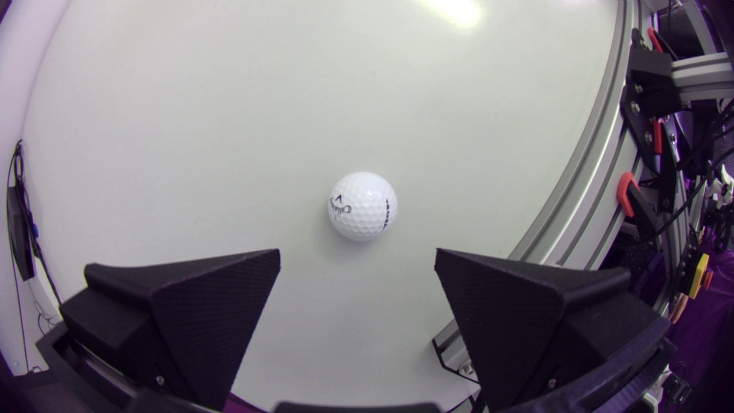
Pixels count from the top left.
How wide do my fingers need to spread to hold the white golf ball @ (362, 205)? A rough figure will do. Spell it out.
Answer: Four centimetres.
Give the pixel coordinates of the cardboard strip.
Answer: Not in frame.
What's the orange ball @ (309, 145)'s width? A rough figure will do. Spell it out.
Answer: Not visible.
